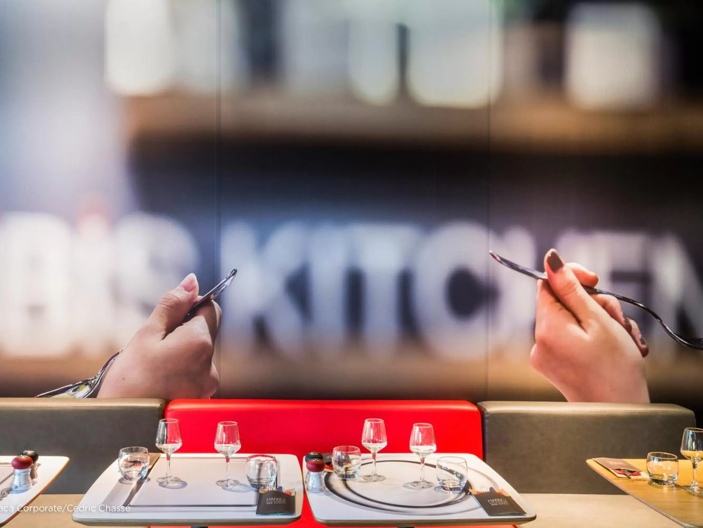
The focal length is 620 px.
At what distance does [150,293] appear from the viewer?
295 cm

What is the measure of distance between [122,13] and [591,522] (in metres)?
3.07

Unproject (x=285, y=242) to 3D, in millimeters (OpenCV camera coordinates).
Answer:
(-316, -104, 2979)

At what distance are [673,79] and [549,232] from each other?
98 centimetres

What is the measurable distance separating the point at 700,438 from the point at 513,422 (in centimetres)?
83

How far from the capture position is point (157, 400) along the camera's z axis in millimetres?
2795

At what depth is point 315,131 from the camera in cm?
300

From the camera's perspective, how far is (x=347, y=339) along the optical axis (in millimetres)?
2976

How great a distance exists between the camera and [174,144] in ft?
9.77

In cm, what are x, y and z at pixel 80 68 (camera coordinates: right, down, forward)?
(-130, -93, 298)

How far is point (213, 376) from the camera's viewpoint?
2.95 meters

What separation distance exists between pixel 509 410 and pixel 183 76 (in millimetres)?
2170

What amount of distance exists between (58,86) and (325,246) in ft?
4.87

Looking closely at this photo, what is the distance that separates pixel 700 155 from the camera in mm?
3064

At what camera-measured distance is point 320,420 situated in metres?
2.73

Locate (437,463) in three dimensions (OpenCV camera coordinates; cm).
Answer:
(28, 65, 204)

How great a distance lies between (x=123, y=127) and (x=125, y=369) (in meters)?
1.15

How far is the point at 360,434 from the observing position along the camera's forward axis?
107 inches
